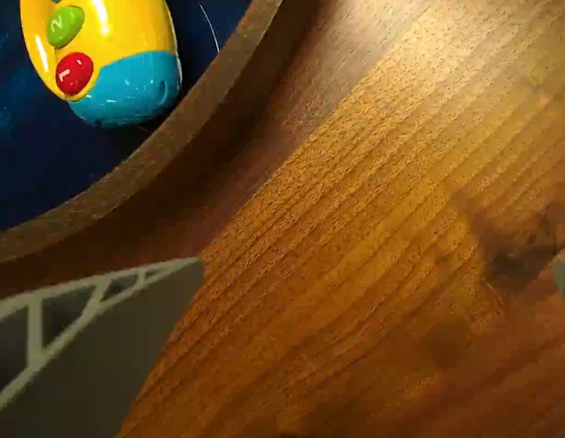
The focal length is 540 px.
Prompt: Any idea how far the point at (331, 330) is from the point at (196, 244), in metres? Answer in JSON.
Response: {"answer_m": 0.081}

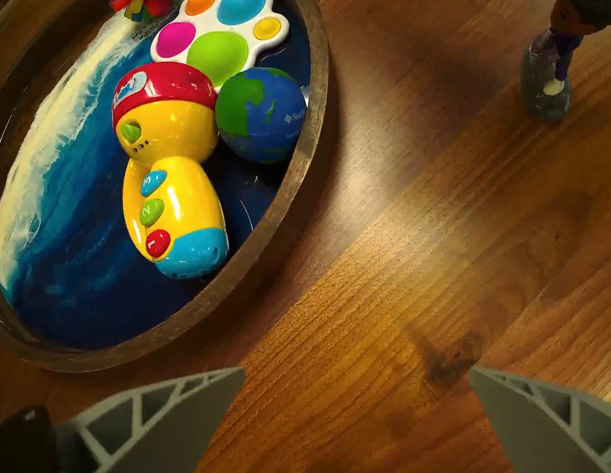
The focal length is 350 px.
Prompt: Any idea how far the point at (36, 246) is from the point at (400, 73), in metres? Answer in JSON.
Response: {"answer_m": 0.374}

